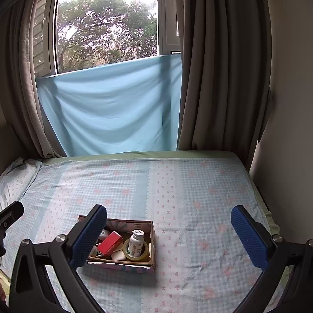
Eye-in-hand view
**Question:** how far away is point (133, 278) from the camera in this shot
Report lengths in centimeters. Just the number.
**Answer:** 38.1

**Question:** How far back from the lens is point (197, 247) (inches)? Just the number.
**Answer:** 17.8

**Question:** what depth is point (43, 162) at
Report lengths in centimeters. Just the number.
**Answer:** 97.5

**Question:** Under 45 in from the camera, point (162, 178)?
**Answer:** Yes

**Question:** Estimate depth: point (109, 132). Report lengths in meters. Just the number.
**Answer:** 1.139

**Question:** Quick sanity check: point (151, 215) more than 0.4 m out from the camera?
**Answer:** Yes

